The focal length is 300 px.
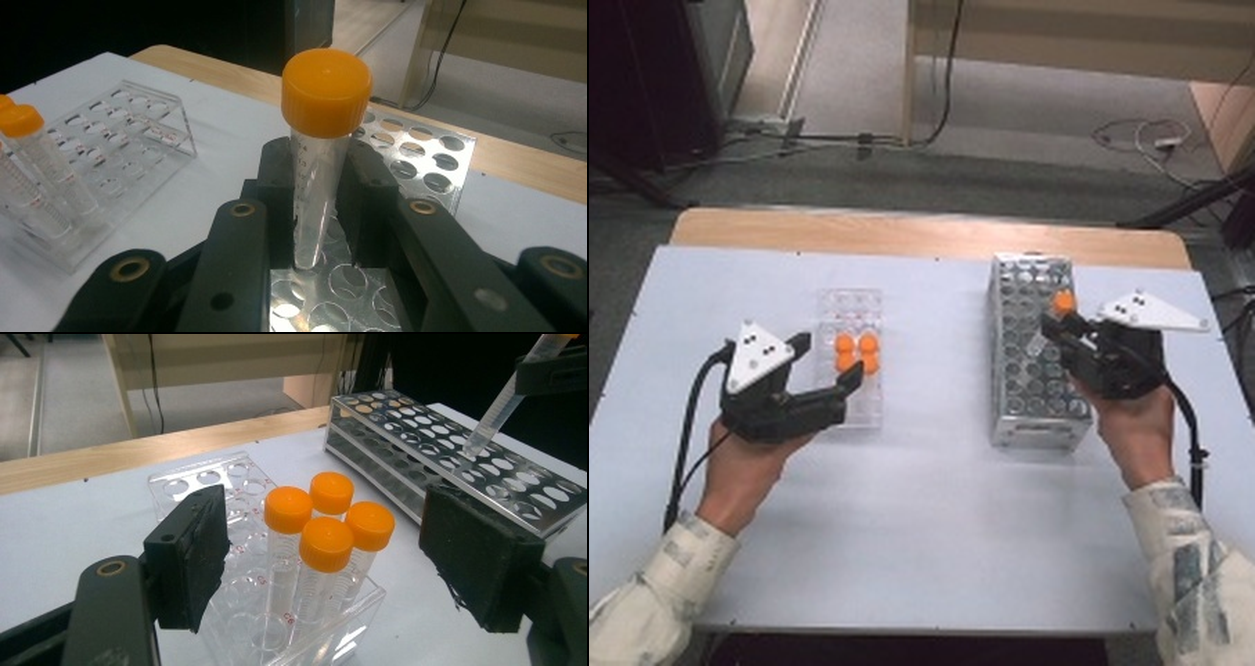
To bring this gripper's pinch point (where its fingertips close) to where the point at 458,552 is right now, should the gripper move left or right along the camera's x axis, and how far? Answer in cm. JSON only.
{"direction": "right", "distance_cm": 3.5}

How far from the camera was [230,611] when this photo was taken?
14.4cm

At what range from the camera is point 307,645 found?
13.5cm

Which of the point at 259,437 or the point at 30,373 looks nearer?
the point at 259,437

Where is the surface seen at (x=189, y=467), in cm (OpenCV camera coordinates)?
(-7.9, -2.5, 22.7)

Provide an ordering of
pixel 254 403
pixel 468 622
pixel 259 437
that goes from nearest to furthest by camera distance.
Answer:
pixel 468 622
pixel 259 437
pixel 254 403

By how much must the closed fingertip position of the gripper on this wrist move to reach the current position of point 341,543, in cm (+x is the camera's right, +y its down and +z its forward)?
(0.8, 1.4, 0.2)

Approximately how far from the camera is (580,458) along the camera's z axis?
0.883 metres

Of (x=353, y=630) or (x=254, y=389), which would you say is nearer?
(x=353, y=630)

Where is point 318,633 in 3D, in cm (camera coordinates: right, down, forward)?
(1.2, 6.1, 13.8)

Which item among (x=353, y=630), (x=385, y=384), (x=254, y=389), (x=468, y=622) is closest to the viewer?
(x=353, y=630)

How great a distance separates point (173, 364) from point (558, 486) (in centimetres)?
147.9

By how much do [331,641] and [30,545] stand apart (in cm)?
25.1

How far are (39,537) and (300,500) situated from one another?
0.249m

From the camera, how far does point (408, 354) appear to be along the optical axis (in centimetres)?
133.1

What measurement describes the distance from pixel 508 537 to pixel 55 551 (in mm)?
298

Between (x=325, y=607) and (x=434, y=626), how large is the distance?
124 millimetres

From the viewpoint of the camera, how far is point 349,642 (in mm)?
187

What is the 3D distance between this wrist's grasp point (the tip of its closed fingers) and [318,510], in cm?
2.9

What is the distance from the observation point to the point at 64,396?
204.3 cm

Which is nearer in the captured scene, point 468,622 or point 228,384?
point 468,622

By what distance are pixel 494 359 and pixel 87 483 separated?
1.235m

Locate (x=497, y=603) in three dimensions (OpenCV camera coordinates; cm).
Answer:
(4.8, 2.4, 7.0)

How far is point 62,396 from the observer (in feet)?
6.697

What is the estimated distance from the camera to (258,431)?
0.465 meters

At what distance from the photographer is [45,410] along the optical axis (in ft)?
6.135

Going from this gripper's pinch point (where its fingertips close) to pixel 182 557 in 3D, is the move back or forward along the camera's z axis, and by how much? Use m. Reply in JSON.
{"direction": "back", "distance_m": 0.045}
